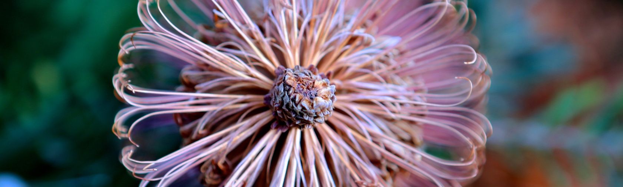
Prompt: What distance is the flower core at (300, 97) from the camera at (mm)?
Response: Looks like 102 mm.

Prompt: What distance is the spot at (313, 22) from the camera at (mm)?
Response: Looks like 127 mm.

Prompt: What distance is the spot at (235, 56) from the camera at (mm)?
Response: Looks like 122 mm.

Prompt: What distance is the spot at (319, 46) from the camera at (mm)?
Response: Looks like 125 mm.

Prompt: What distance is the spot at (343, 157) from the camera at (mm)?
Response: Looks like 124 mm.

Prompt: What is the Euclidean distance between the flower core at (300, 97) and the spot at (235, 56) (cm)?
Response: They're about 2.8 cm apart.

